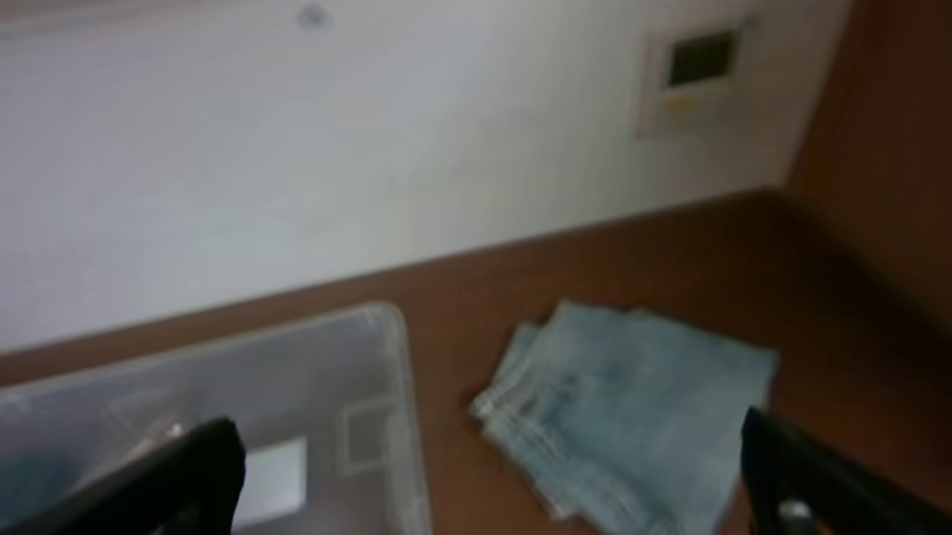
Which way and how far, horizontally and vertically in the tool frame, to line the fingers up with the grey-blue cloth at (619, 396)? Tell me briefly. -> Go 14.0 cm right and 23.6 cm down.
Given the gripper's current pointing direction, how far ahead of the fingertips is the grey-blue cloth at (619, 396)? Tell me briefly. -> About 30.0 cm, forward only.
